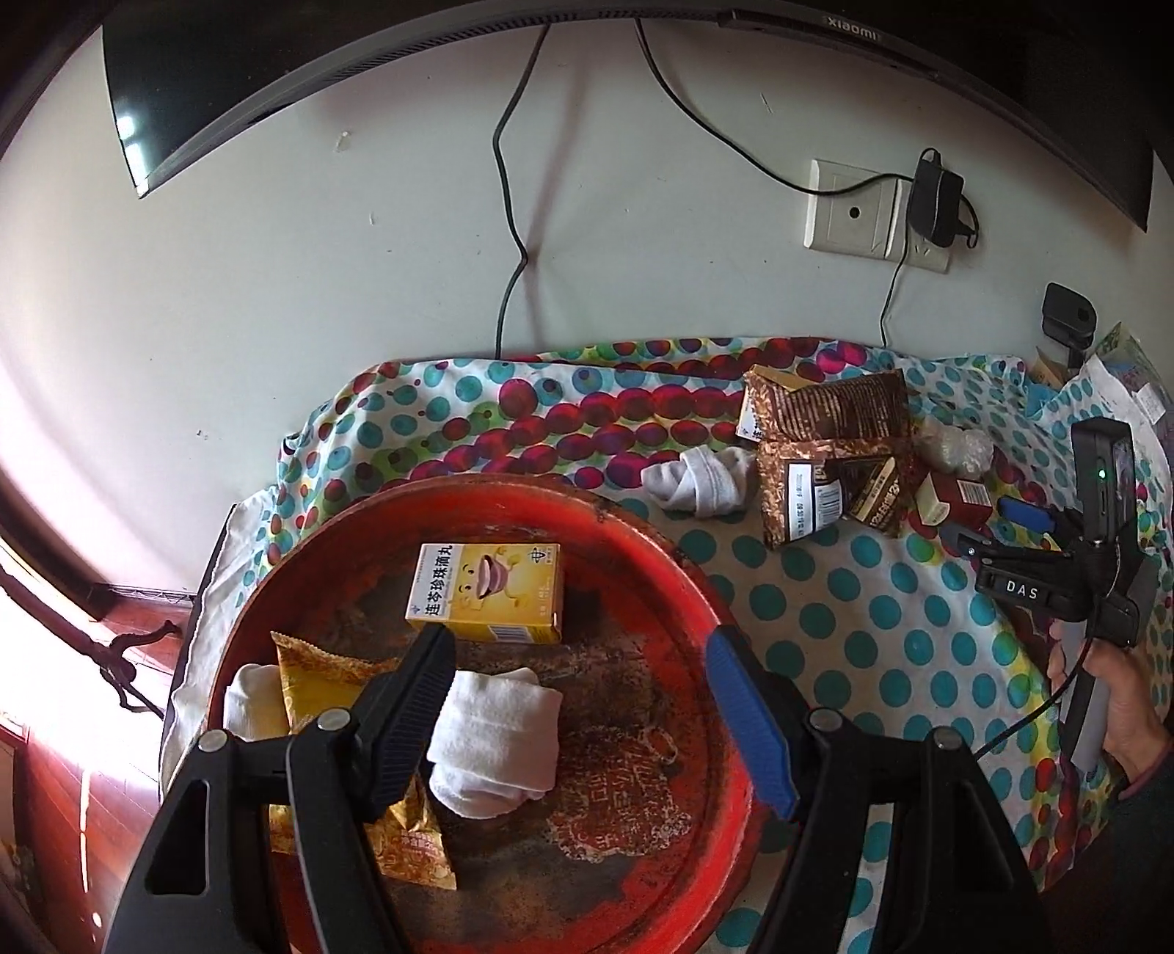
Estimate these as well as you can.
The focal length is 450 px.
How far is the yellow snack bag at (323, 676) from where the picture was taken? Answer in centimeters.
Its depth is about 21.3 cm.
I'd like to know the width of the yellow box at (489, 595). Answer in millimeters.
55 mm or so.
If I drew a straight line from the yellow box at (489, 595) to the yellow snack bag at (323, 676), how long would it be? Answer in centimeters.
It comes to 11.0 cm.
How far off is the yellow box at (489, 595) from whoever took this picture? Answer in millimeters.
It's roughly 241 mm from the lens.
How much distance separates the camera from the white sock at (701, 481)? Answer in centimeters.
26.9 cm, roughly.
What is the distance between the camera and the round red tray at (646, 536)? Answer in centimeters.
I'd estimate 24.4 cm.
